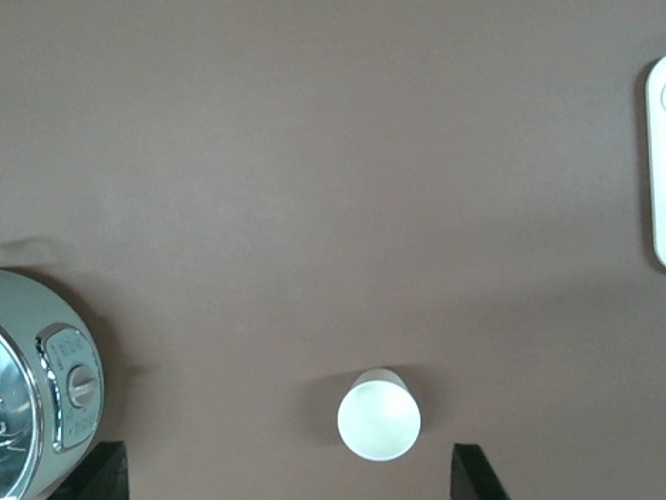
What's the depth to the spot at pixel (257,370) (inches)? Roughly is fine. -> The depth is 24 inches.
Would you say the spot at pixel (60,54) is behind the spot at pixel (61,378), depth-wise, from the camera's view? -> yes
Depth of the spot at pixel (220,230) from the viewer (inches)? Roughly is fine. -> Estimated at 23 inches.
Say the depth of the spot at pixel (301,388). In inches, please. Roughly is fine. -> About 24 inches from the camera.
